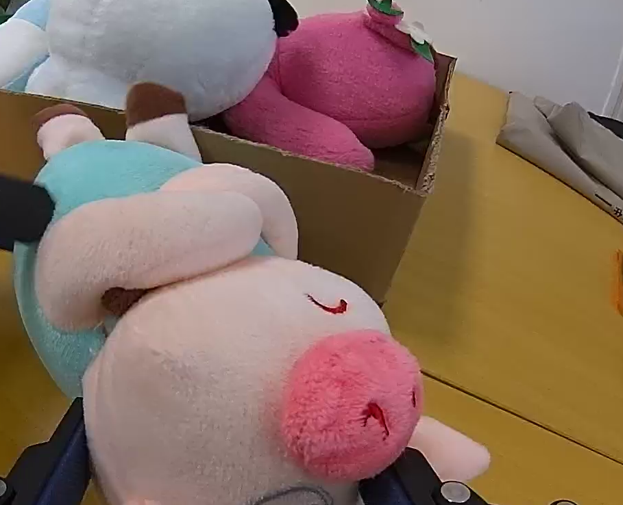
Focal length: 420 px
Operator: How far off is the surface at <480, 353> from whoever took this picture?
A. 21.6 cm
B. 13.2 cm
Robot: A.
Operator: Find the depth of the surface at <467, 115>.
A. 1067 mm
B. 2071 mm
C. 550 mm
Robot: C.
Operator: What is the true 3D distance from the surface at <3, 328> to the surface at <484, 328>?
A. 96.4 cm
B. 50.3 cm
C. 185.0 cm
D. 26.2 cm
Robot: D.
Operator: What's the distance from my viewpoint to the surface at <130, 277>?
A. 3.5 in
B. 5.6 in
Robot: A.
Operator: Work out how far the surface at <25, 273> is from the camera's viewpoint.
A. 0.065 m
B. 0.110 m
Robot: B.
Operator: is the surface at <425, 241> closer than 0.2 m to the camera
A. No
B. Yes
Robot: A.
